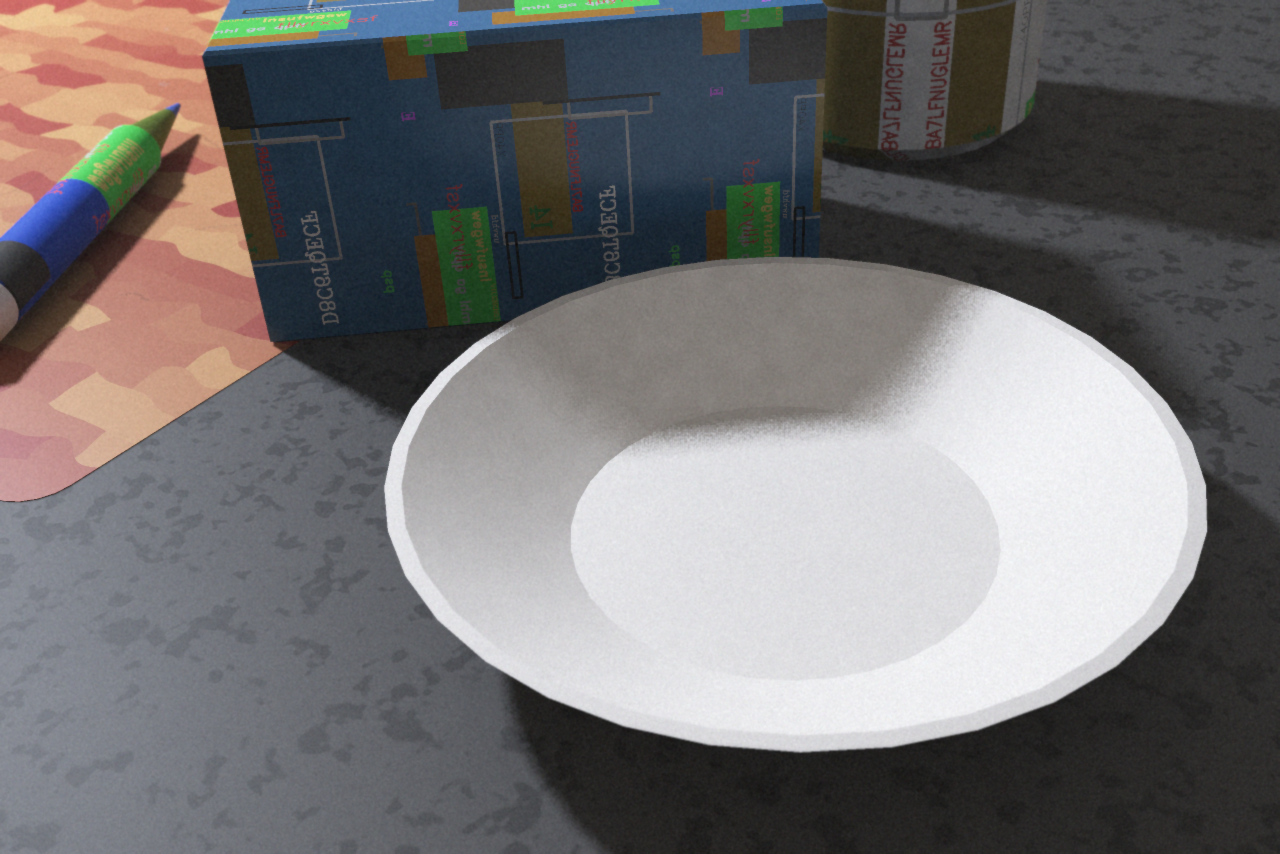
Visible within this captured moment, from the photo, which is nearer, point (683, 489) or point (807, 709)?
point (807, 709)

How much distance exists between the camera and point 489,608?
8.55 inches

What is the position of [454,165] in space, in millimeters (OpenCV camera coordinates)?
(-42, -59, 303)

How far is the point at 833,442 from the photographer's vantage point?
0.899ft

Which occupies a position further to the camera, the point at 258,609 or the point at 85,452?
the point at 85,452

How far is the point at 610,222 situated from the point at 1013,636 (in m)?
0.144

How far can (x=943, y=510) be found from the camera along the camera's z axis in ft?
0.835

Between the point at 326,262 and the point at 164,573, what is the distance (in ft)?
0.294

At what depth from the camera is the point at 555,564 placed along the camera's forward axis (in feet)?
0.800

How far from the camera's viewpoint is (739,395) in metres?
0.287

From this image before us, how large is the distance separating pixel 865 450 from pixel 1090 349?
0.158ft

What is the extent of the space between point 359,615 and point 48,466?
91 mm

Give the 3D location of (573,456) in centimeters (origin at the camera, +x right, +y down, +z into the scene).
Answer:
(-1.3, 0.6, 26.9)

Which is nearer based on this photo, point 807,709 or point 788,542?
point 807,709

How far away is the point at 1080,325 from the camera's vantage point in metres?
0.315

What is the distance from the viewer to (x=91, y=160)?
38.0cm

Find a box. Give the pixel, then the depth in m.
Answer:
(509, 149), 0.302 m

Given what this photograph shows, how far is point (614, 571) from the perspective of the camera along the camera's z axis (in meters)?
0.245
